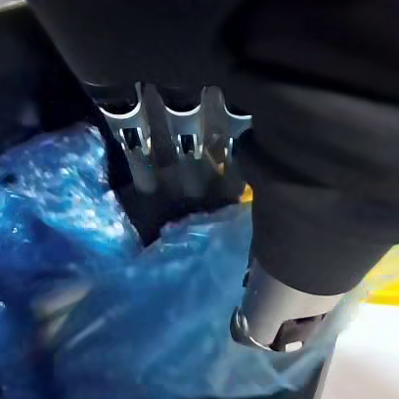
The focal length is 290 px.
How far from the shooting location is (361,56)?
4.9 centimetres

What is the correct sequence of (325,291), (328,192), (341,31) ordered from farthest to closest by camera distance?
(325,291), (328,192), (341,31)

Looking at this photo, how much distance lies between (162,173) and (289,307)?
8.4 cm

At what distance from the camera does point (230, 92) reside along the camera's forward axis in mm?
71

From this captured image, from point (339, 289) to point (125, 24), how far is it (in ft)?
0.33

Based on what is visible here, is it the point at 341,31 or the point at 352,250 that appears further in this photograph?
the point at 352,250

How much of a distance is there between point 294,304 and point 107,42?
10.2cm

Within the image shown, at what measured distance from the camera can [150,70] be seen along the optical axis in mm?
77

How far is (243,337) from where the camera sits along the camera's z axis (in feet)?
0.47

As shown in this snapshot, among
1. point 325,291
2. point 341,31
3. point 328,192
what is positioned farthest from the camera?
point 325,291

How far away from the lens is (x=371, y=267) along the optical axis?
9.2 cm

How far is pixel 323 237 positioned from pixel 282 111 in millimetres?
38

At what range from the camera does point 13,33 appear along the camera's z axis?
0.641 ft

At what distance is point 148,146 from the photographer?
14.9cm

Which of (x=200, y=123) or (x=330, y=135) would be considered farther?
(x=200, y=123)

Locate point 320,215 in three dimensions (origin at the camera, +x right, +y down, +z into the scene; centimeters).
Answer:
(3.1, 0.4, 7.2)

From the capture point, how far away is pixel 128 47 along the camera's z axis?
7.1cm

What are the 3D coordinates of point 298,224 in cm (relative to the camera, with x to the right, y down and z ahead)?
(2.7, 0.7, 7.8)

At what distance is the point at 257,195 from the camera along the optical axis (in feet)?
0.28

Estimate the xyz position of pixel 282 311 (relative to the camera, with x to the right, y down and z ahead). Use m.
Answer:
(0.034, 0.046, 0.116)

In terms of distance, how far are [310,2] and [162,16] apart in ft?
0.09

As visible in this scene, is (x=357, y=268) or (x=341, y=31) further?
(x=357, y=268)
